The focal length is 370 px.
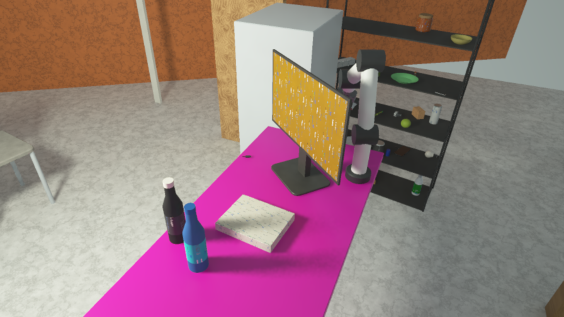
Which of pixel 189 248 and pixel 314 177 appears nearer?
pixel 189 248

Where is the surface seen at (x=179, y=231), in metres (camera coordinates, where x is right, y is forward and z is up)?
(-0.318, 1.131, -0.225)

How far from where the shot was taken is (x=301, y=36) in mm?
1813

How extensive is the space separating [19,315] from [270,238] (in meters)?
1.596

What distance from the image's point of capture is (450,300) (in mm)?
2003

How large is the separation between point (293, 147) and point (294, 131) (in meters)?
0.252

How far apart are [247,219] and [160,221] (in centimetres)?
144.1

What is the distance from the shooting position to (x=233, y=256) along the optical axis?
3.687 feet

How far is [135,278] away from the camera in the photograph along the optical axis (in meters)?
1.049

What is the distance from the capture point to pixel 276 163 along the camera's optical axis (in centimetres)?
152.4

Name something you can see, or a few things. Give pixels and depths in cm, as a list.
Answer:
- bottle (194, 241): 99.7 cm
- monitor (308, 126): 129.7 cm
- box (255, 222): 120.2 cm

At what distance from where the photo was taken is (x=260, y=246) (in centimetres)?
114.5

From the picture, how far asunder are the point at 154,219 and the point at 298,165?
1418 mm

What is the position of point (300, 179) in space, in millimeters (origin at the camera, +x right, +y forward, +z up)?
(73, 1438, -83)

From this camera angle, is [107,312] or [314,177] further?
[314,177]

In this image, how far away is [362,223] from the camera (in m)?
2.487

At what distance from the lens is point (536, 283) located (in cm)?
211.3
